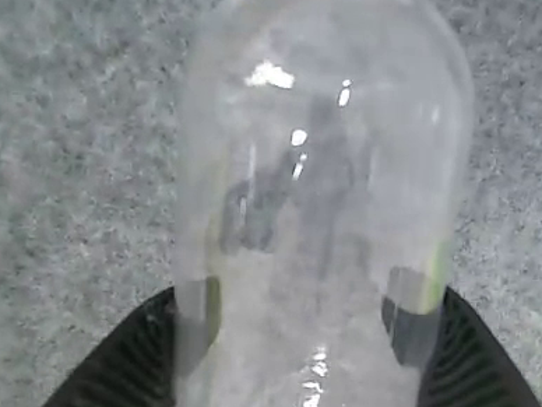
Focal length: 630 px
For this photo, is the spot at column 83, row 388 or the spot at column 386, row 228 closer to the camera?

the spot at column 83, row 388

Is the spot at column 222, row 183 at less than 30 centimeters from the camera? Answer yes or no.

yes

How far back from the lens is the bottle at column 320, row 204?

15.3 centimeters

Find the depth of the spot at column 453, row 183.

17.1 centimeters

